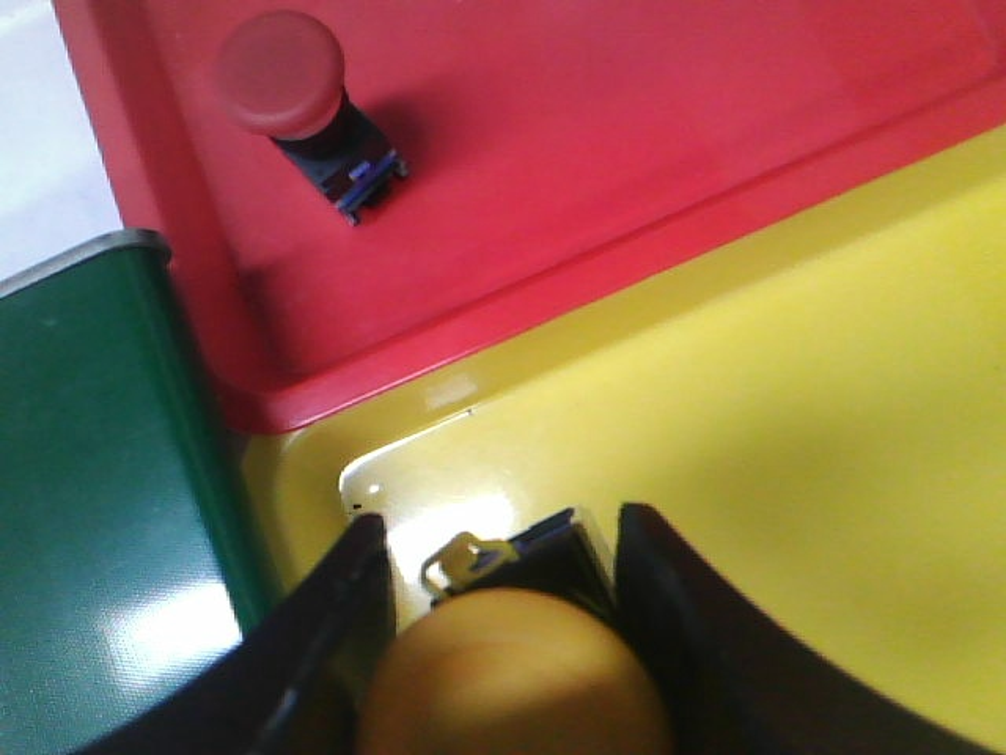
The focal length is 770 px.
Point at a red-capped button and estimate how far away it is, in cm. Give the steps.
Location: (280, 63)
Edge pixels: (217, 75), (343, 75)
Span in the image = 343 - 217 = 126 px
Actual span ≈ 3.4 cm
Distance = focal length × actual span / span in the image = 770 × 3.4 / 126 = 20.8 cm
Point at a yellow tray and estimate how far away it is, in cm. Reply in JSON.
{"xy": [794, 389], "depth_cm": 25.6}
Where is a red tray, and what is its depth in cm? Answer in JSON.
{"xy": [588, 145], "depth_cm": 27.3}
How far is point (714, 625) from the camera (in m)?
0.081
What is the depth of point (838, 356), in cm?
25.8
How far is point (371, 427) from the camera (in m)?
0.249
